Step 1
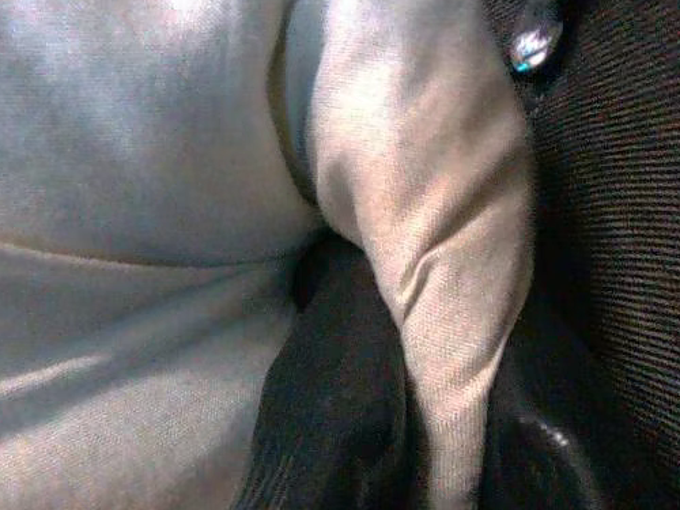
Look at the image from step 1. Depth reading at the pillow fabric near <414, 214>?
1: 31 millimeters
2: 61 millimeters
2
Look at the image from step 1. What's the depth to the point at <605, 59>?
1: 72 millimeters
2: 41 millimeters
1
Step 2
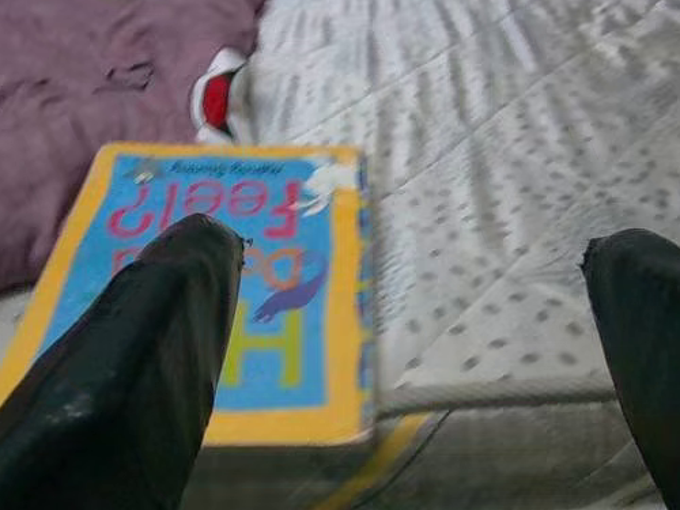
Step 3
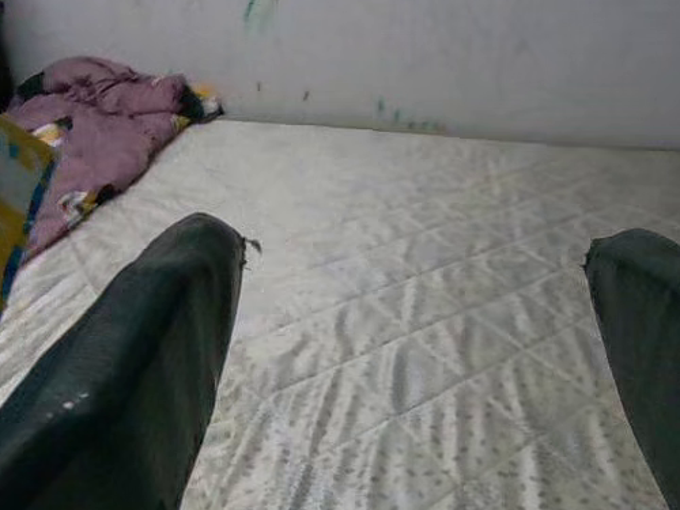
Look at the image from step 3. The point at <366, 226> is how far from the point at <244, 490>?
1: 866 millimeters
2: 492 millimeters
2
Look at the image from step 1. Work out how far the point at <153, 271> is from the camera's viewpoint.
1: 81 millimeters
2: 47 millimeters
1
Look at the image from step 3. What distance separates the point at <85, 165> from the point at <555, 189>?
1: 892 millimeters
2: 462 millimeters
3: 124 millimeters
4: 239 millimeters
1
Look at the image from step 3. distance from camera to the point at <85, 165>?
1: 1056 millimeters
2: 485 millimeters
1
